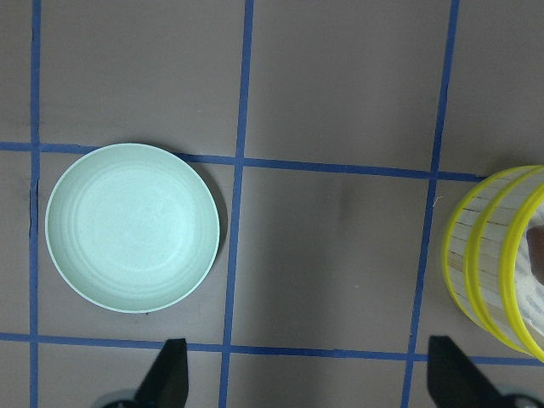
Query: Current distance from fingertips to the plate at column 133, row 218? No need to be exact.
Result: 37 centimetres.
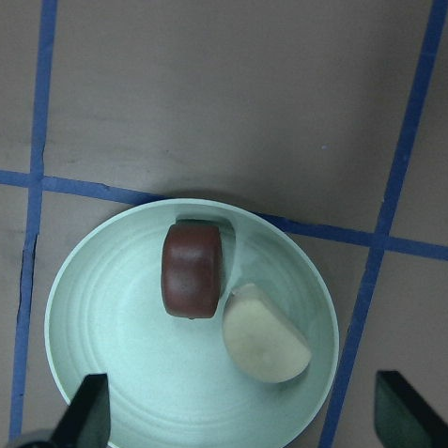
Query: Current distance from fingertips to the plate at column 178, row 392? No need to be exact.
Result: 18 centimetres.
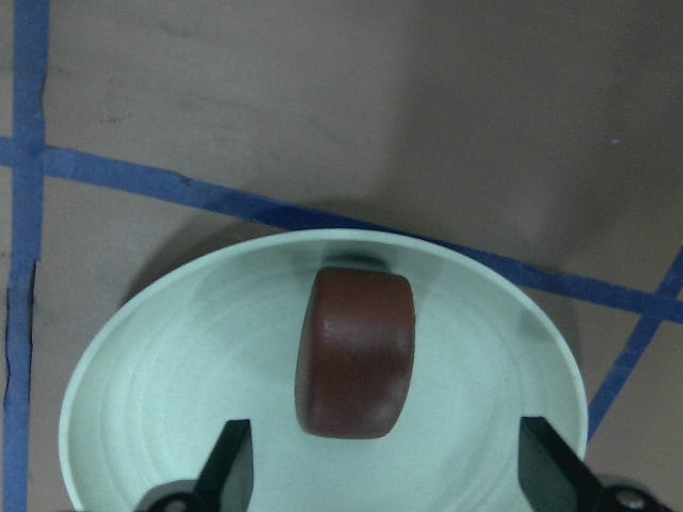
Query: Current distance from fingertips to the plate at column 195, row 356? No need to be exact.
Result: 8 centimetres.
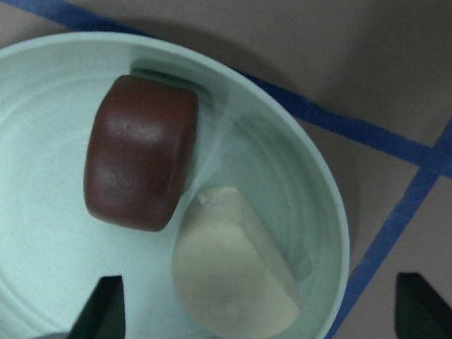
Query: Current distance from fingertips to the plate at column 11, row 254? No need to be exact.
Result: 13 centimetres.
